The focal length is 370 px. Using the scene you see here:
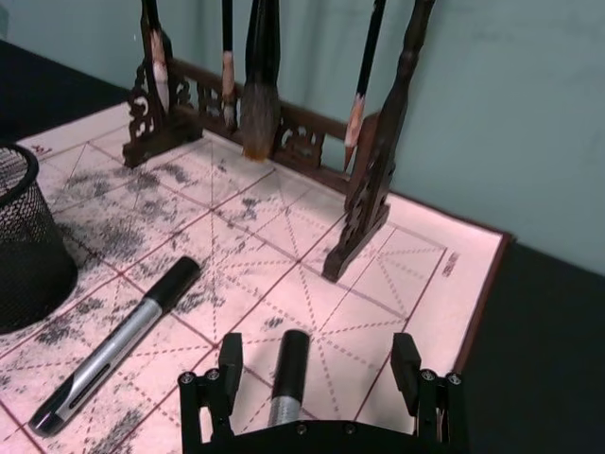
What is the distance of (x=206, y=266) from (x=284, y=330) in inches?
3.31

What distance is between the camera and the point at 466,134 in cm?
34.2

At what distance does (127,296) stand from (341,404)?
16.7 centimetres

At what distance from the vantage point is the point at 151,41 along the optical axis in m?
0.325

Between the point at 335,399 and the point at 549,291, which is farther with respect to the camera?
the point at 549,291

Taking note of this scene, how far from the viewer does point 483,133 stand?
0.334 metres

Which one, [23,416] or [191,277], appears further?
[191,277]

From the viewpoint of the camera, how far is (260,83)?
10.66 inches

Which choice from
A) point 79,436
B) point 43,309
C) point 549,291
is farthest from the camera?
point 549,291

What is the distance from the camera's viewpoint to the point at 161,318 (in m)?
0.258

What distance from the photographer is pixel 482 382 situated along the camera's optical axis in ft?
0.793

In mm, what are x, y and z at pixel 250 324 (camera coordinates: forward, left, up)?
(261, 34, -69)

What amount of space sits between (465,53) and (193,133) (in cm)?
29.4

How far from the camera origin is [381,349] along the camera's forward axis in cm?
25.6

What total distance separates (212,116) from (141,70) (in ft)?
0.264

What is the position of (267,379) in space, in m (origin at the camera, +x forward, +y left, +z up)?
(0.233, 0.021, -0.096)

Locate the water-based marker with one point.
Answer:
(290, 358)

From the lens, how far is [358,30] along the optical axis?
34.7 cm
